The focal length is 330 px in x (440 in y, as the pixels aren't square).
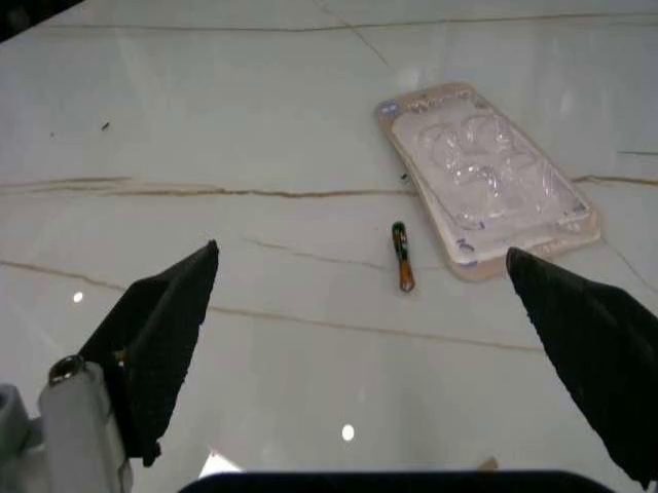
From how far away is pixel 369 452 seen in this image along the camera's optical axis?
17.5cm

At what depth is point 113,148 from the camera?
361 millimetres

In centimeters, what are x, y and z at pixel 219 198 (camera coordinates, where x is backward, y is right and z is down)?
(-29.9, -9.4, -3.4)

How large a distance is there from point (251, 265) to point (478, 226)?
0.549ft

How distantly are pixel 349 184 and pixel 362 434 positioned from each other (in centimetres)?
16.2

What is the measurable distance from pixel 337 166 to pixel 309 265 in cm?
9.1

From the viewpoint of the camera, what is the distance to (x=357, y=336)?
212 mm

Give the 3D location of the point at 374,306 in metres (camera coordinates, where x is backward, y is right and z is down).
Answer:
(-0.223, 0.033, 0.029)

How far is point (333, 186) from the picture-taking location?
0.961 feet

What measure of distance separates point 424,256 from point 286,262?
10.1 cm

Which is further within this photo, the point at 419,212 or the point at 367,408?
the point at 419,212

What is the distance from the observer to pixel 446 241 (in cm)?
23.5

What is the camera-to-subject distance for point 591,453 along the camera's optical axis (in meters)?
0.160

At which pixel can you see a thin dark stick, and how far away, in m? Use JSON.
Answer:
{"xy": [402, 257], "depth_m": 0.233}

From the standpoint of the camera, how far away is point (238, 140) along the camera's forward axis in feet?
1.137

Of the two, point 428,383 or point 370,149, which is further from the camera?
point 370,149

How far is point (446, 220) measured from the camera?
9.60 inches

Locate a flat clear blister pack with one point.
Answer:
(482, 184)
